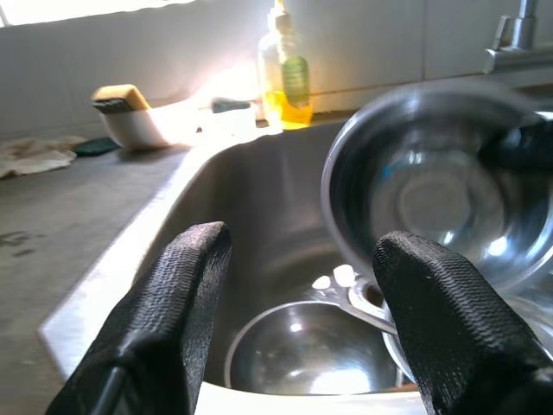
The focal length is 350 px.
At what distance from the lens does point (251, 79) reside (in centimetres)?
55.3

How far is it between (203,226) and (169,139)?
0.43m

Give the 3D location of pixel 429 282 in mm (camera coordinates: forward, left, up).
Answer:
(72, -31, -15)

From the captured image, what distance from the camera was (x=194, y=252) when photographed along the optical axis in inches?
2.94

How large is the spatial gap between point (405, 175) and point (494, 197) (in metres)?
0.05

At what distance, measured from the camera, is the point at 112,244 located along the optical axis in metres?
0.24

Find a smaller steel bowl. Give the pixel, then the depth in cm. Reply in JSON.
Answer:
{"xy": [302, 359], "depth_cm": 31.7}

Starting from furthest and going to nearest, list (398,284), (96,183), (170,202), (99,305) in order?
(96,183) → (170,202) → (99,305) → (398,284)

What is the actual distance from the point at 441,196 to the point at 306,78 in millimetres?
338

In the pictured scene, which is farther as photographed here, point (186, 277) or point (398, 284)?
point (398, 284)

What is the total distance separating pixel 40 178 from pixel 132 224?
25.6 centimetres

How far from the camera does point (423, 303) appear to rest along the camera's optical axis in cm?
7.5

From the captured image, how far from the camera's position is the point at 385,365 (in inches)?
11.74

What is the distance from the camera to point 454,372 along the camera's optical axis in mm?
63

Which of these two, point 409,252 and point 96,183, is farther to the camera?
point 96,183

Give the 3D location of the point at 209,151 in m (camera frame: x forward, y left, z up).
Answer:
(0.449, 0.088, 0.071)

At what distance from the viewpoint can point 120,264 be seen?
0.702ft

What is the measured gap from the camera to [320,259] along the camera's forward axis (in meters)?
0.52
